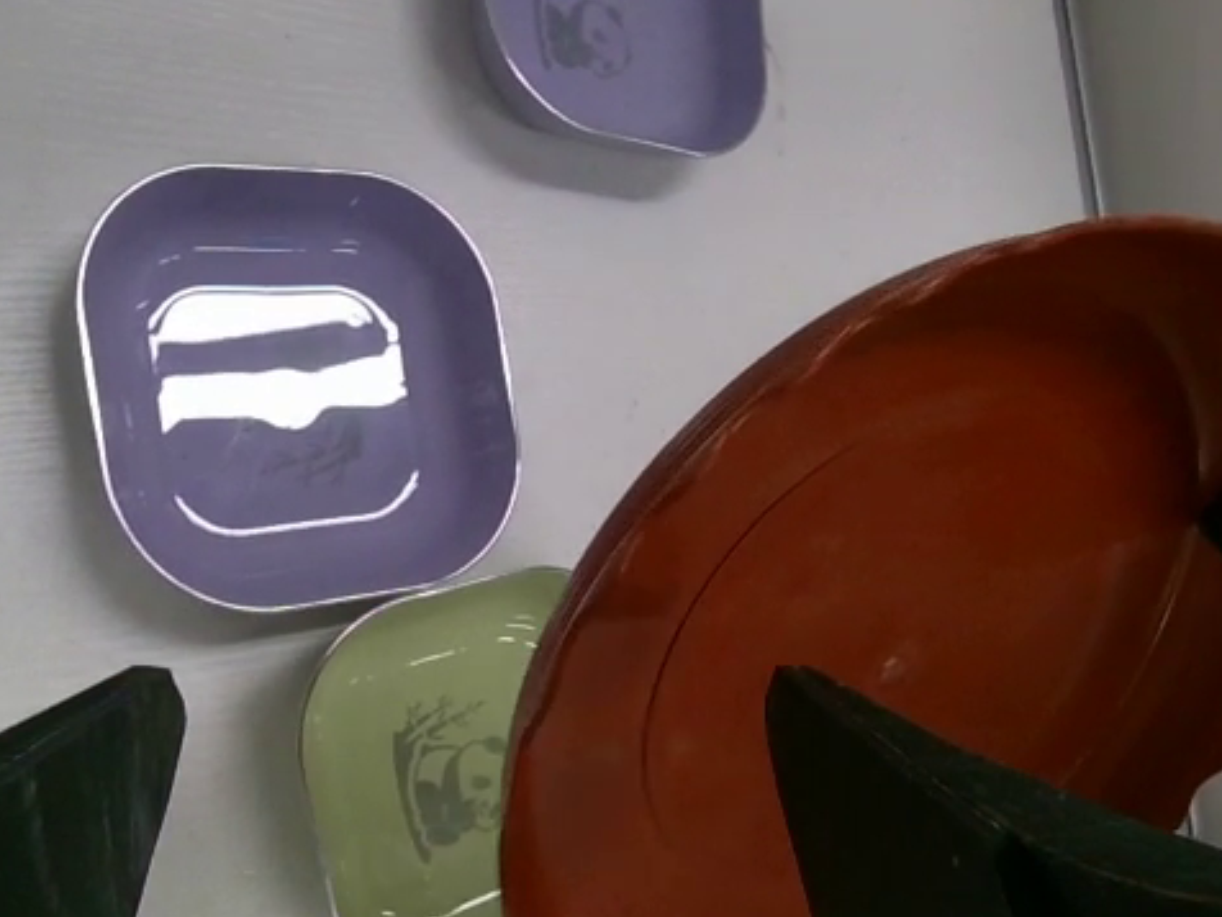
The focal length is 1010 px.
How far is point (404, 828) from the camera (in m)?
0.37
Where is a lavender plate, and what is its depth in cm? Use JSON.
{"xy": [299, 381], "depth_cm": 35.9}
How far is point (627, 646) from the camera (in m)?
0.15
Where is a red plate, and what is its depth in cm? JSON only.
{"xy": [938, 504], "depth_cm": 17.3}
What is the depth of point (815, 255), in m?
0.50
